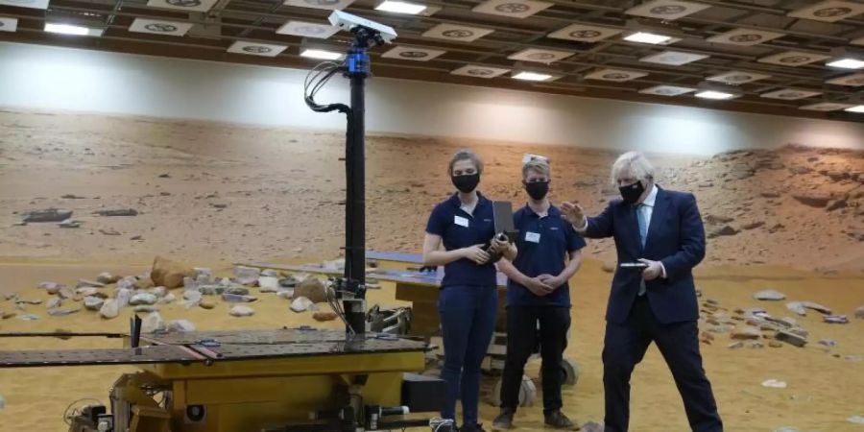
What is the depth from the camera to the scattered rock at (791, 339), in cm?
926.6
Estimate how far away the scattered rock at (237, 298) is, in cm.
919.5
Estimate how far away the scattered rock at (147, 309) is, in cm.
870.3
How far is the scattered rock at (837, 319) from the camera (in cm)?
1146.9
